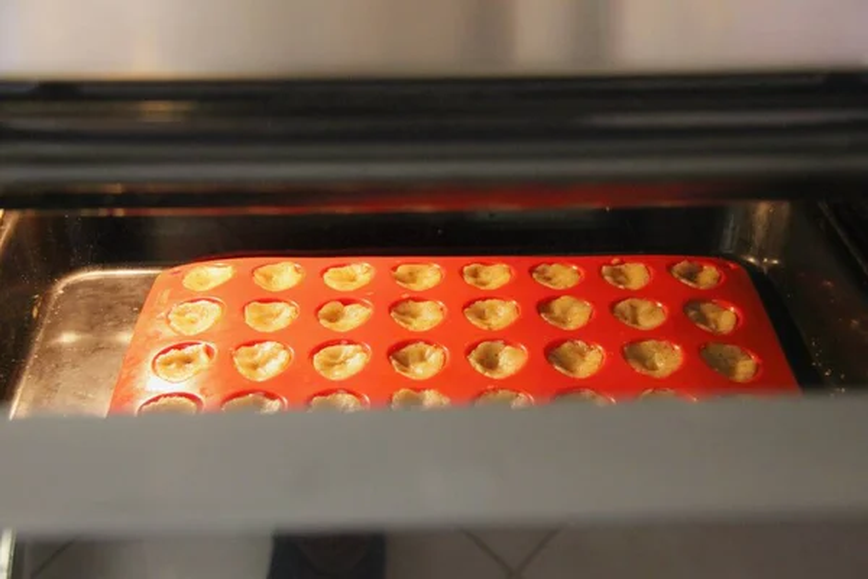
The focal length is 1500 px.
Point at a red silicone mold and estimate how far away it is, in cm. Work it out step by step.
Pixel: (446, 336)
Endpoints: (133, 342), (770, 330)
Span in pixels = √((770 - 133)² + (342 - 330)²) = 637 px
Real span ≈ 32.4 cm
Distance = focal length · real span / span in pixels = 1500 · 32.4 / 637 = 76.3 cm
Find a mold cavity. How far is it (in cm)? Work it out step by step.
Pixel: (171, 404)
Endpoints: (139, 407), (200, 404)
Span in pixels = √((200 - 139)² + (407 - 404)²) = 61 px
Real span ≈ 3.0 cm
Distance = focal length · real span / span in pixels = 1500 · 3.0 / 61 = 73.8 cm
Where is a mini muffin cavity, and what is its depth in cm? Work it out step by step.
Pixel: (496, 359)
Endpoints: (467, 358), (525, 359)
Span in pixels = √((525 - 467)² + (359 - 358)²) = 58 px
Real span ≈ 2.9 cm
Distance = focal length · real span / span in pixels = 1500 · 2.9 / 58 = 75.0 cm
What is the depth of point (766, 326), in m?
0.786
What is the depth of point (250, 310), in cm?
78.4
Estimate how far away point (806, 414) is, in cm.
49.0
